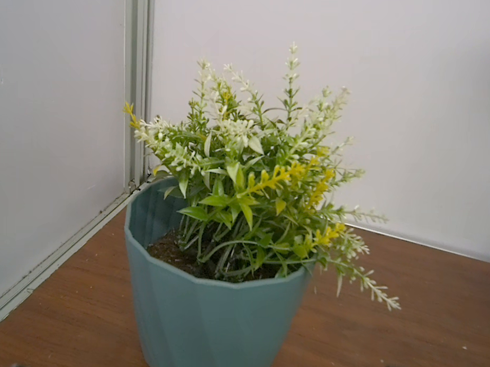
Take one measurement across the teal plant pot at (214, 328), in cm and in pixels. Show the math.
Actual size ≈ 11.9 cm
Edge pixels: (128, 256), (275, 356)
Size in the image = √((275 - 128)² + (356 - 256)²) = 178 px
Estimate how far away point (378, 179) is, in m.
0.487
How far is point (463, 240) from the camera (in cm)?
47.6
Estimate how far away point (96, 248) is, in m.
0.393
